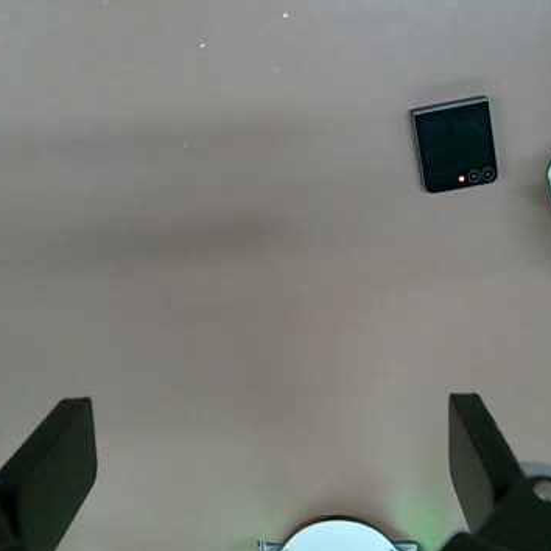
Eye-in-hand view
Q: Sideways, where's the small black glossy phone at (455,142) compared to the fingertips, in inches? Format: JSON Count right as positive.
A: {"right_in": 6.0}
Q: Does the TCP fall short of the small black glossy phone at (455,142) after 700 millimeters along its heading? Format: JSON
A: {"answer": false}
